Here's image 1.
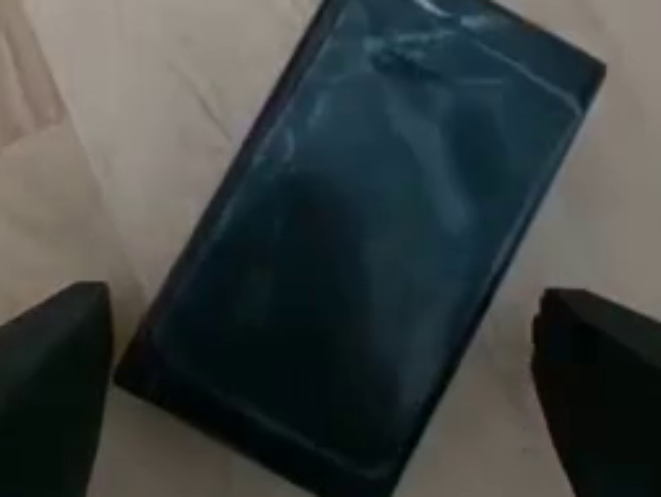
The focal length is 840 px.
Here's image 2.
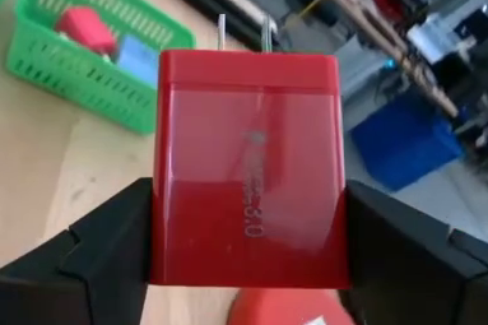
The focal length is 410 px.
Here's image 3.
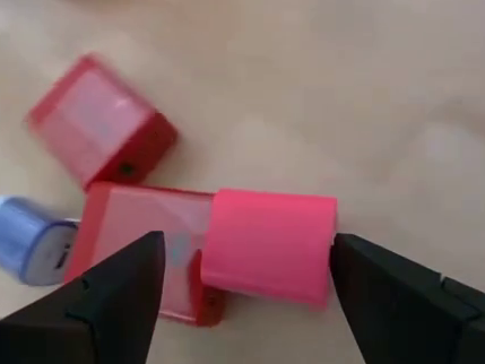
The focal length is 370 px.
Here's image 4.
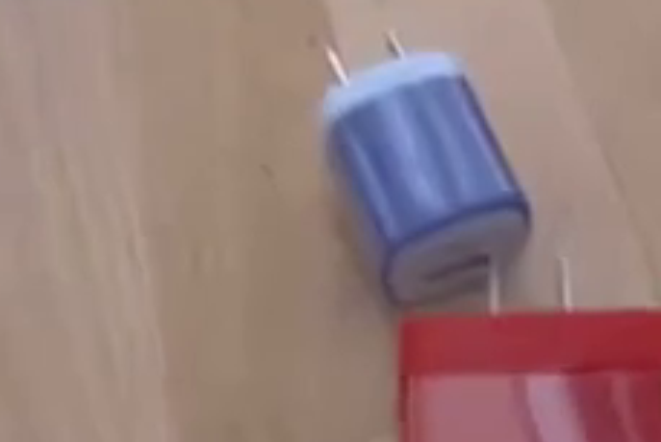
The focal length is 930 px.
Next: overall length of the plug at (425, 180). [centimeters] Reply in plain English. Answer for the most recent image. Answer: That's around 4.4 centimetres.
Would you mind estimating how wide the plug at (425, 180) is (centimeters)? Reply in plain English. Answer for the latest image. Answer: 2.9 centimetres, roughly.
